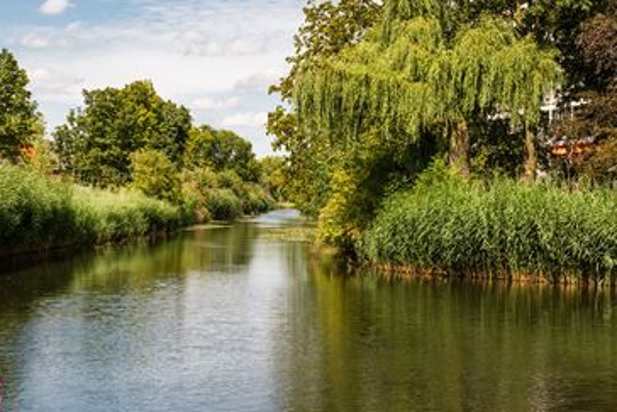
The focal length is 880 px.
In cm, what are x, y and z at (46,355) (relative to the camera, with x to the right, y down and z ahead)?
(-381, 217, 1258)

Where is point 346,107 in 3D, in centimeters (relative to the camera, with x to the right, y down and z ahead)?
(113, -297, 2694)

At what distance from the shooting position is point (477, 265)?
2427 cm

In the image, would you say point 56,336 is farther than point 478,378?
Yes

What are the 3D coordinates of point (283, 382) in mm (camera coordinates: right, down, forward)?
(-320, 2247, 11279)

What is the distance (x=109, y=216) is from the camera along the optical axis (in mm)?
39613

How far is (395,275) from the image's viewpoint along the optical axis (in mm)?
25954

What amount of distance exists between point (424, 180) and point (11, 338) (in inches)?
647

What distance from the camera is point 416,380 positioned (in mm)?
11442

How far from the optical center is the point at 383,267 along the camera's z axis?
27044 millimetres

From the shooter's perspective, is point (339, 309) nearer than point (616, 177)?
Yes

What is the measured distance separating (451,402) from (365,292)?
11.4 metres

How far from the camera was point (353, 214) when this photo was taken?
3014 cm

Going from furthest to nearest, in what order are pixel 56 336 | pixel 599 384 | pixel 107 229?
pixel 107 229 → pixel 56 336 → pixel 599 384

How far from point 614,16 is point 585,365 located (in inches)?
742

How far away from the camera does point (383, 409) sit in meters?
9.91

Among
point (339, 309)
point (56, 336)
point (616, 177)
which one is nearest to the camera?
point (56, 336)

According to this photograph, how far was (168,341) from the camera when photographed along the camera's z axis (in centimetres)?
1413

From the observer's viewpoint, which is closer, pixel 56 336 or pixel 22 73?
pixel 56 336

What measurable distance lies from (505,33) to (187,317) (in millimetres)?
15614

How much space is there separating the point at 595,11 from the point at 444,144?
7.91m

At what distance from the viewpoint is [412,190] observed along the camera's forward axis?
27805 millimetres

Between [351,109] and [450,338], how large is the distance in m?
13.2
